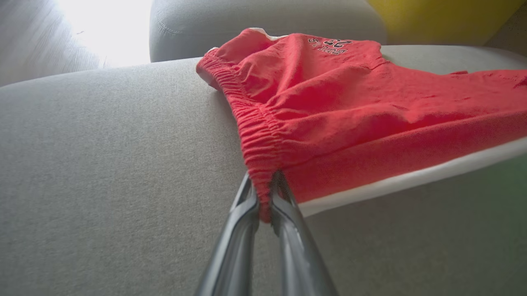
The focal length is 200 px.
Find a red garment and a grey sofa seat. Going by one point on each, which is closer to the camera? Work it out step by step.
Red garment: at (352, 120), depth ≈ 13.5 cm
Grey sofa seat: at (194, 25), depth ≈ 40.2 cm
Comparison: 13.5 < 40.2
Closer: red garment
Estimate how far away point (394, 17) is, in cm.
52.8
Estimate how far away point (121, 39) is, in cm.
91.7
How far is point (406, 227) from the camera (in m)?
0.15
